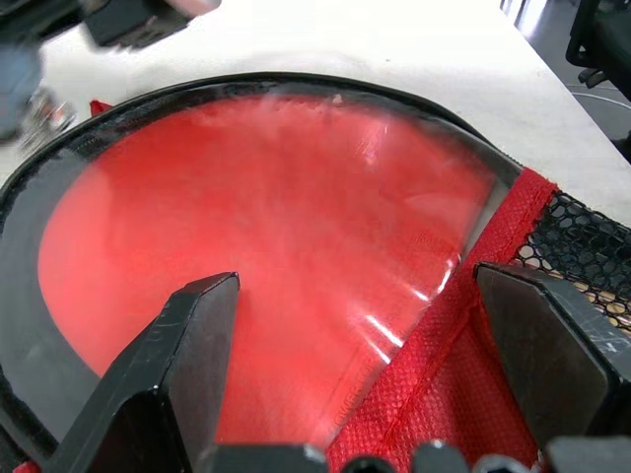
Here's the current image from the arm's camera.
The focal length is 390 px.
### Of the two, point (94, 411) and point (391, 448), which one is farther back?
Point (391, 448)

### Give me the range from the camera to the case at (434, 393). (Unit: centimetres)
9.6 cm

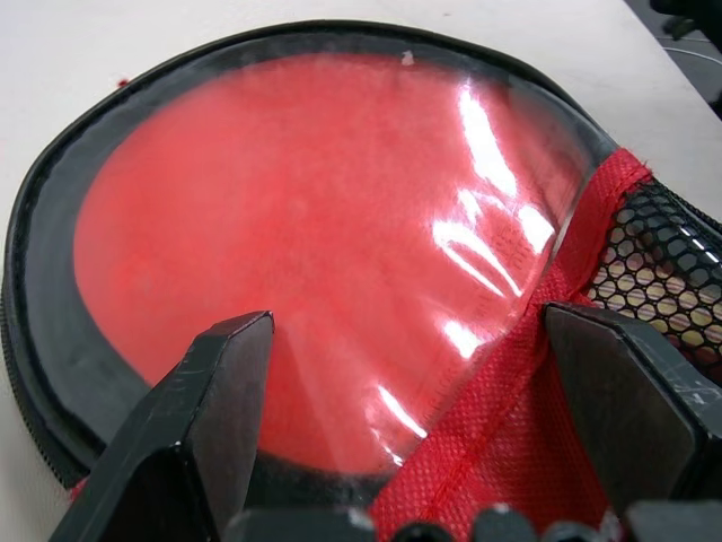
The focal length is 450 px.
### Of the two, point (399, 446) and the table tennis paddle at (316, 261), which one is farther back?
The table tennis paddle at (316, 261)

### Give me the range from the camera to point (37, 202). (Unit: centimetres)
13.6 cm

